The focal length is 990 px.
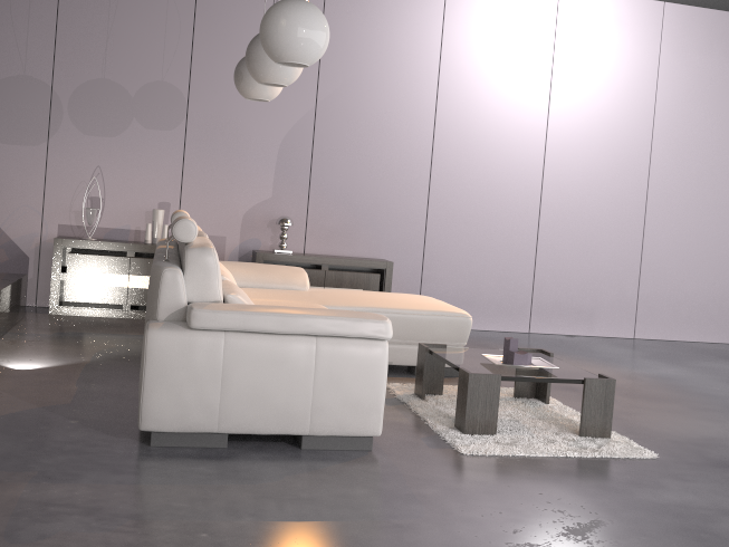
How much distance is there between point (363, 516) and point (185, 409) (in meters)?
0.96

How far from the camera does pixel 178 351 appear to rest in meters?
3.75

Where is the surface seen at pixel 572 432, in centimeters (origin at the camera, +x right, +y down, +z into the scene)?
(95, 73, 448)

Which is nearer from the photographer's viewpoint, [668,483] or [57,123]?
[668,483]

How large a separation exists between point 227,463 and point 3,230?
15.4ft

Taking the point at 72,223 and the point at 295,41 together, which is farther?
the point at 72,223

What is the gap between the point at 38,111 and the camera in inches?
300

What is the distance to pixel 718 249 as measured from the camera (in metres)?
8.79

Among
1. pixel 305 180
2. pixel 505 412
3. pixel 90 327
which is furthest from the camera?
pixel 305 180

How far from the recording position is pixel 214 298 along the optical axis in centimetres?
402

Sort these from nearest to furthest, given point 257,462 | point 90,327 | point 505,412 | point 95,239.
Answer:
point 257,462, point 505,412, point 90,327, point 95,239

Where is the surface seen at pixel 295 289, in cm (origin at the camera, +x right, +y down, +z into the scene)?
(-43, 10, 627)

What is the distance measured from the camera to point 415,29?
319 inches

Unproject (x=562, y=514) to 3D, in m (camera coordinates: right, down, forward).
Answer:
(0.66, 0.80, 3.28)

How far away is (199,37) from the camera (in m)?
7.78

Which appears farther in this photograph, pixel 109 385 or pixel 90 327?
pixel 90 327

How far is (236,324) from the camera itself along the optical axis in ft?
12.4

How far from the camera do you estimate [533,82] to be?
27.3ft

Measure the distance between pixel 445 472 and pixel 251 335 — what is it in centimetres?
90

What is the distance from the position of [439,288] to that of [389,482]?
487cm

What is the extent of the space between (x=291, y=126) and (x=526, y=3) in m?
2.26

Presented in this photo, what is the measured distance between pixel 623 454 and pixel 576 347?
3662mm

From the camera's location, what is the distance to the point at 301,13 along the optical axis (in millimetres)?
4224
